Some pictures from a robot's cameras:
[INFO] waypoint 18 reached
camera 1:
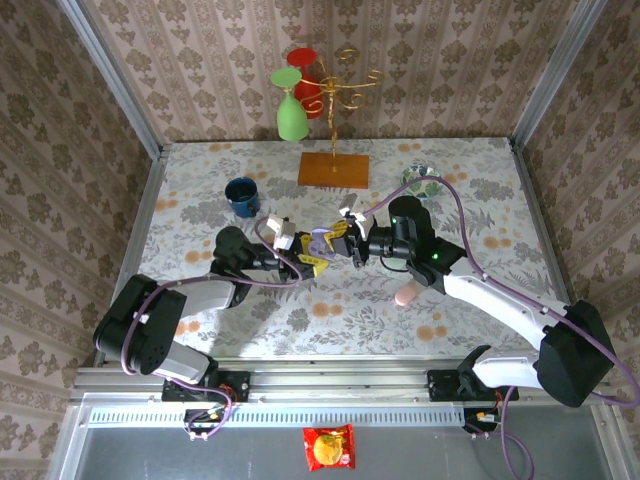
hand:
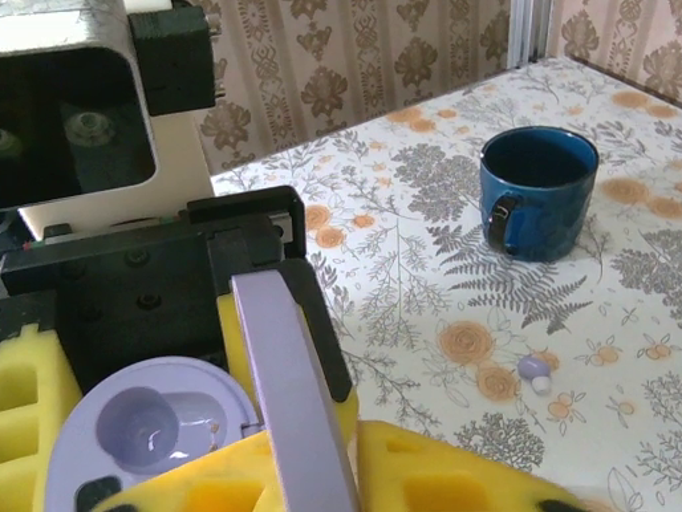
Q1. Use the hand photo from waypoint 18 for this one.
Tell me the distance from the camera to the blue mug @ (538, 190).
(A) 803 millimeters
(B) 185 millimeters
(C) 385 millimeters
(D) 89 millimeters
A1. C

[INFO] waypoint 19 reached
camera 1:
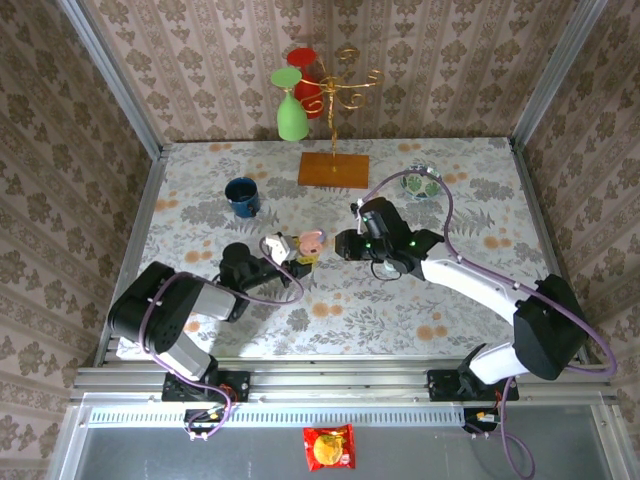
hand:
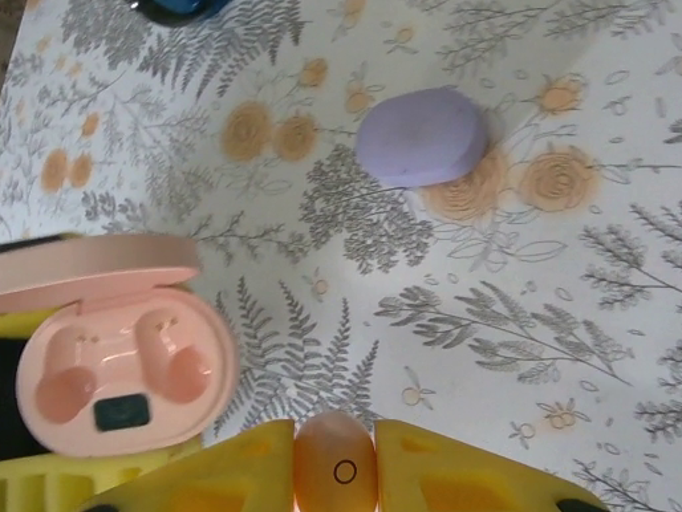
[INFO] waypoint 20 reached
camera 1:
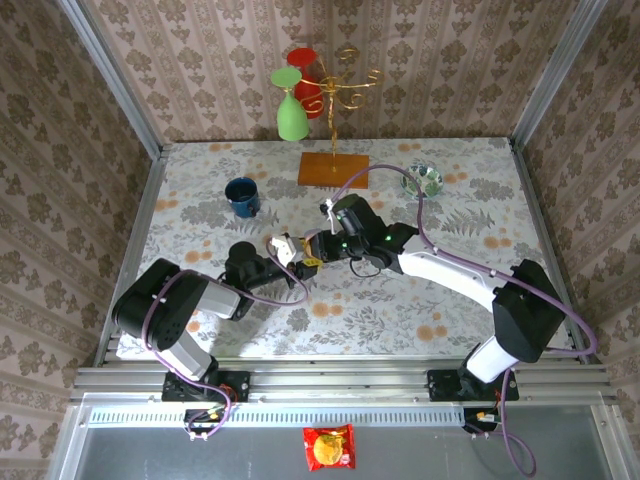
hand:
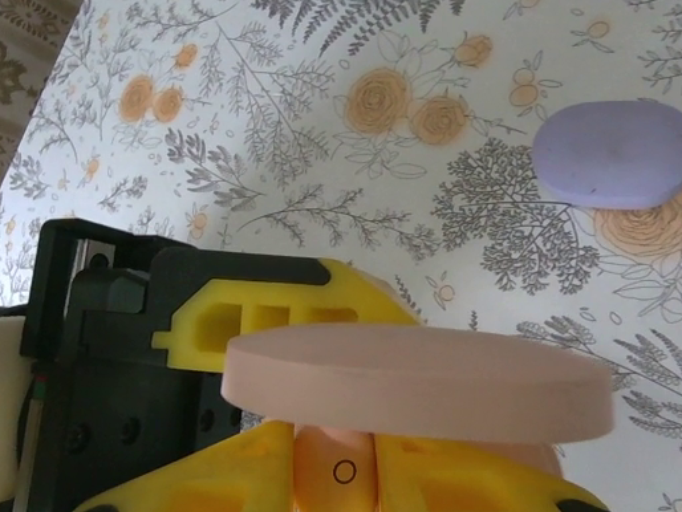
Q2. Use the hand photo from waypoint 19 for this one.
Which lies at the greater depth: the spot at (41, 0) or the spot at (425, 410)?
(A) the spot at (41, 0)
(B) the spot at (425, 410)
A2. A

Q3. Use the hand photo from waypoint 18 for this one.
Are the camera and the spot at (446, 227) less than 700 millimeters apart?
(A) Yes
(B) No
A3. A

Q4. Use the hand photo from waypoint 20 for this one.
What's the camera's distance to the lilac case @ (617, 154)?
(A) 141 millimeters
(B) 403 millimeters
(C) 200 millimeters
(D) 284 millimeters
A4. C

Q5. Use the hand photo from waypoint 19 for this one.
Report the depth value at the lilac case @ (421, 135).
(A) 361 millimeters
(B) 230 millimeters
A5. B

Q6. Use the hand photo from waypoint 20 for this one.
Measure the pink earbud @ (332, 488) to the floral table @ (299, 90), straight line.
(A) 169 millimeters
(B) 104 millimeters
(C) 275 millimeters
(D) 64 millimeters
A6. C

